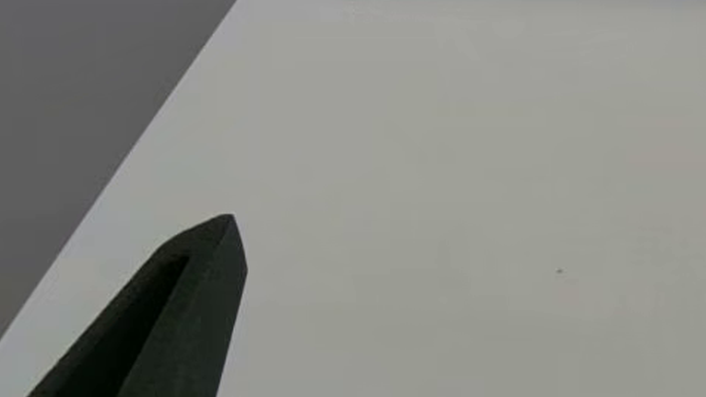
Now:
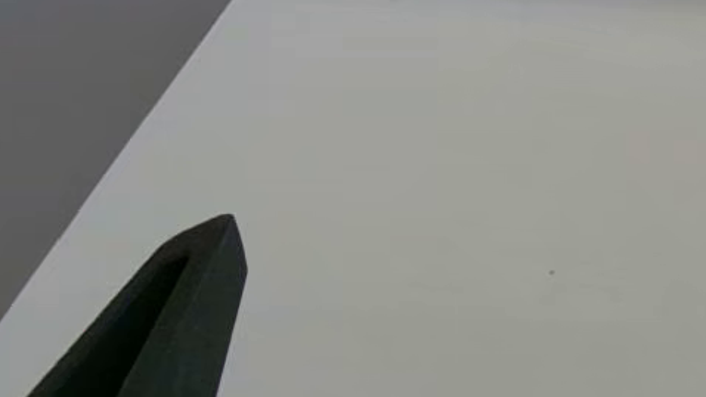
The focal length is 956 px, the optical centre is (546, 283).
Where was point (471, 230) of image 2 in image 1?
[479, 229]
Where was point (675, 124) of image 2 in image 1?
[682, 119]
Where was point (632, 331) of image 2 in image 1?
[642, 328]
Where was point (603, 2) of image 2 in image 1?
out of view
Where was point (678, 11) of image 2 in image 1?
[684, 4]
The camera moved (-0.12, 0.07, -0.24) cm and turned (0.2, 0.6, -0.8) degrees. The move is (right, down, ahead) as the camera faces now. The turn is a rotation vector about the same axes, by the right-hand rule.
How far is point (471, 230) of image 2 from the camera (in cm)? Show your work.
Same point in image 1: (479, 229)
Lens distortion: small
Corrected for the turn = (479, 229) rotated by (-0.2, -0.6, 0.8) degrees = (470, 231)
Parallax in x = 470 − 471 = -1 px, too small to triangulate
Depth by eye ≈ 47.6 cm
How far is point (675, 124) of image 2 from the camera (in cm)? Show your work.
Same point in image 1: (682, 119)
Lens distortion: small
Corrected for the turn = (682, 119) rotated by (-0.2, -0.6, 0.8) degrees = (674, 125)
Parallax in x = 674 − 675 = -1 px, too small to triangulate
Depth by eye ≈ 56.7 cm
